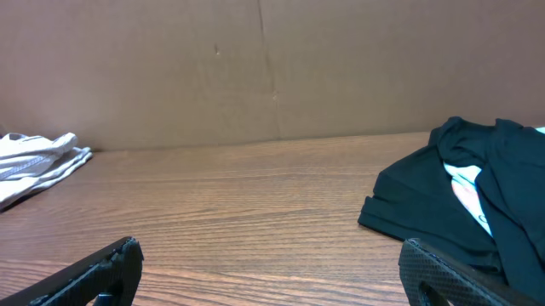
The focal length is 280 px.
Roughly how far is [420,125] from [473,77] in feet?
0.406

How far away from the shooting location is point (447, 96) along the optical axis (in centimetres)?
53.7

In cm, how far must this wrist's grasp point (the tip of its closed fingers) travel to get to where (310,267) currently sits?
24.3

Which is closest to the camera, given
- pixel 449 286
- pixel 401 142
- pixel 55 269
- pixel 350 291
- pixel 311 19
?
pixel 449 286

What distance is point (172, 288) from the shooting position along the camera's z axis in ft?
1.037

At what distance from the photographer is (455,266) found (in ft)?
0.230

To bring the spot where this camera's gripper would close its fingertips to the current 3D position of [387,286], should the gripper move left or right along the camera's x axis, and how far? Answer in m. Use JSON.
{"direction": "right", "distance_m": 0.119}

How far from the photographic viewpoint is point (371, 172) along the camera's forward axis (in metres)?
0.470

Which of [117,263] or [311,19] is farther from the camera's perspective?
[311,19]

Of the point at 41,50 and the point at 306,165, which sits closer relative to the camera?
the point at 306,165

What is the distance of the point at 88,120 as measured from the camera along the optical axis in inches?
28.29

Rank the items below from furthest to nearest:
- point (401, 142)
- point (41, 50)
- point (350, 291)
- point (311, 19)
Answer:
1. point (41, 50)
2. point (401, 142)
3. point (311, 19)
4. point (350, 291)

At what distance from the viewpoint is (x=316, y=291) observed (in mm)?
286

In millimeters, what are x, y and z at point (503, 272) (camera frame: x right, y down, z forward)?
(220, 114, 258)

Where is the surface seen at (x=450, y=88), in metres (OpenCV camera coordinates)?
(0.347, -0.122, 0.528)

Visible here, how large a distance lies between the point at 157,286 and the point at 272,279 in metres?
0.137

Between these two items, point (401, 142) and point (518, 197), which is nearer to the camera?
point (518, 197)

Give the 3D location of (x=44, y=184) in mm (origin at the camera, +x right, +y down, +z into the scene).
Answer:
(-496, 73, 601)

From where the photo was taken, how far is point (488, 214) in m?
0.314

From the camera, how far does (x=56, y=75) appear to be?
26.03 inches

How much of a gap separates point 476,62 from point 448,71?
0.151 feet

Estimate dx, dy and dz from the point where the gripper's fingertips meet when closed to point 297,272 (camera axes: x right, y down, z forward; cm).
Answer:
(3.1, 10.1, 21.5)

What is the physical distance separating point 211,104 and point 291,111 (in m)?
0.183

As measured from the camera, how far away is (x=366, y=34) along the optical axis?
0.502 metres

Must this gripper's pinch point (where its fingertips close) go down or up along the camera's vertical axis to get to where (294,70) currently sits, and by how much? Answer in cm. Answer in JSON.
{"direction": "up", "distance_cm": 20.1}

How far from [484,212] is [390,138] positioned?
10.57 inches

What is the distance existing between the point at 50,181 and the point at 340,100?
664mm
